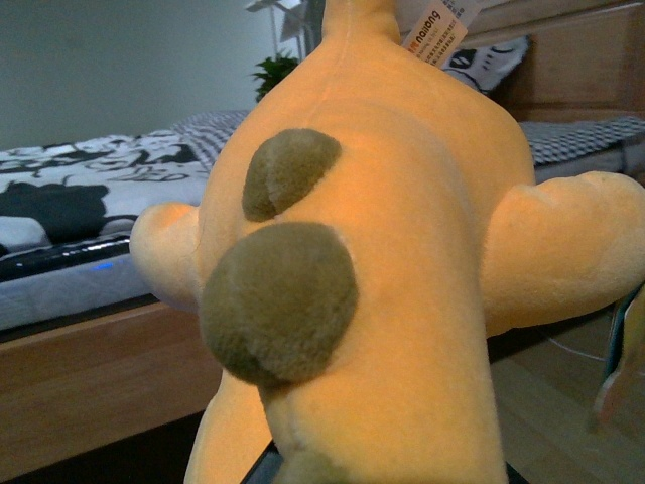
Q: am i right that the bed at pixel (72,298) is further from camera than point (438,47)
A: Yes
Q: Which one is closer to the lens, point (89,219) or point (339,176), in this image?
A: Point (339,176)
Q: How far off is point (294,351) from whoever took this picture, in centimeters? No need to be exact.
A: 6 centimetres
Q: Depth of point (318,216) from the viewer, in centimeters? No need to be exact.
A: 7 centimetres
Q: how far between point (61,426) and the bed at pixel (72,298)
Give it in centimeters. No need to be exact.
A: 18 centimetres
